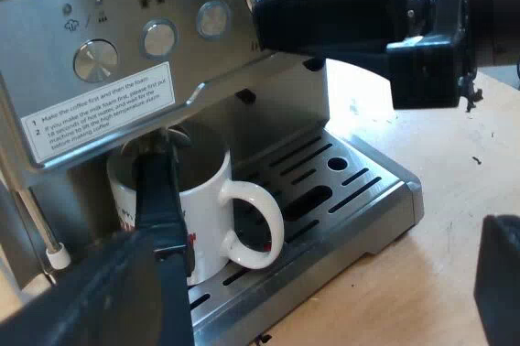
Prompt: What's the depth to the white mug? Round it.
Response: about 36 centimetres

